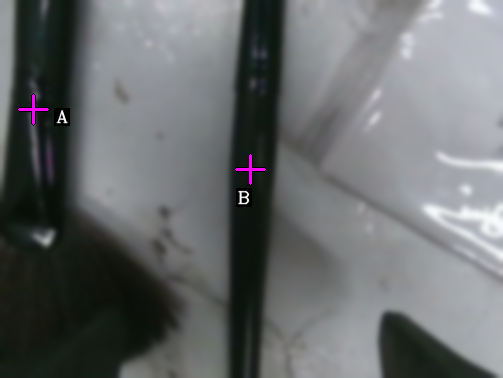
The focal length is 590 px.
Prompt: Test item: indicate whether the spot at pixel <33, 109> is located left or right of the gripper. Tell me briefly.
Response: My answer: left.

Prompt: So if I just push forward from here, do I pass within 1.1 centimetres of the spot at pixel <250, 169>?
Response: no

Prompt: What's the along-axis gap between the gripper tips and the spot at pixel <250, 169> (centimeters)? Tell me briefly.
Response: About 3.3 centimetres, forward only.

